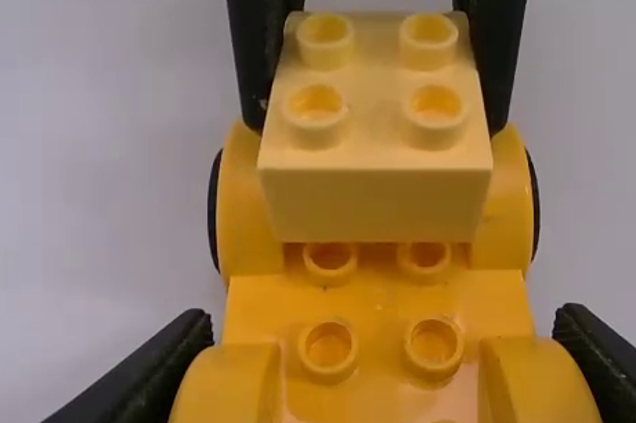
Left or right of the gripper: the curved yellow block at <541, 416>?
Right

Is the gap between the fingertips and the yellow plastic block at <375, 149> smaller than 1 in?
No

